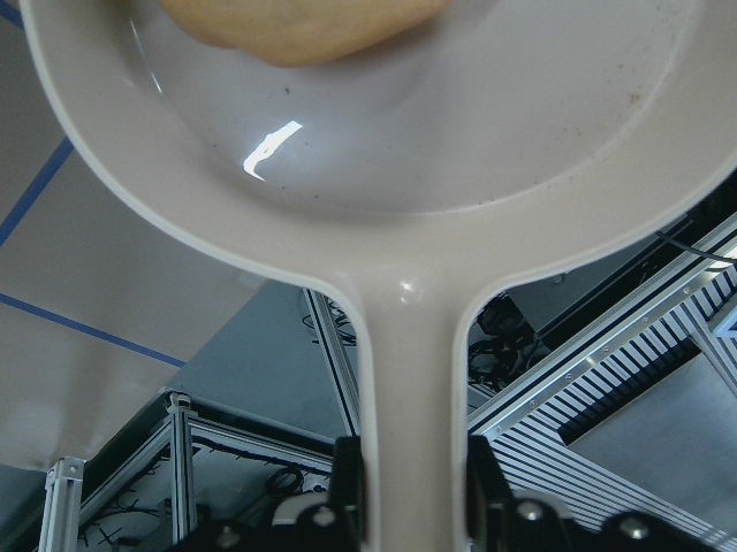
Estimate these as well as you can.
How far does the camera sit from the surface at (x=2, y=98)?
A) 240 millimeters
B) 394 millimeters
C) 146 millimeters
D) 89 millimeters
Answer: B)
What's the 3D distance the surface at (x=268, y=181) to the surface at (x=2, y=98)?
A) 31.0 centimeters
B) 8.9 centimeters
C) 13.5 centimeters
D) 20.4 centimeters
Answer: A)
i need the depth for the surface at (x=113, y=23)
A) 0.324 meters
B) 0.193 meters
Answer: B)
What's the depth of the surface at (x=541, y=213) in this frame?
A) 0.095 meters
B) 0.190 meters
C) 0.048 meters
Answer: B)
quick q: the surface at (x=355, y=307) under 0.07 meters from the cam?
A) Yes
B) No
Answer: B)
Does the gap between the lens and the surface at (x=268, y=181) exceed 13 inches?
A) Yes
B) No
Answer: B)
